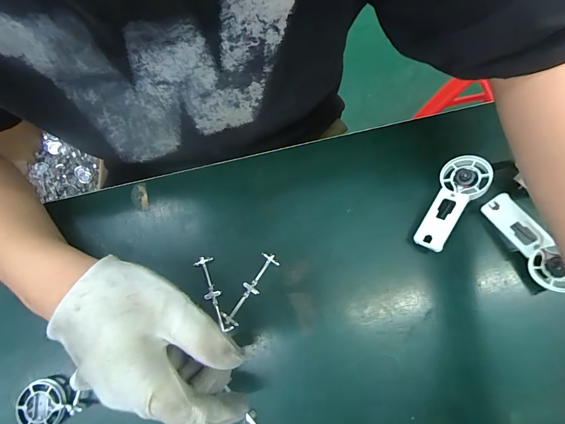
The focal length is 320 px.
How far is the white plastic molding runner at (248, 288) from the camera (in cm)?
29.1
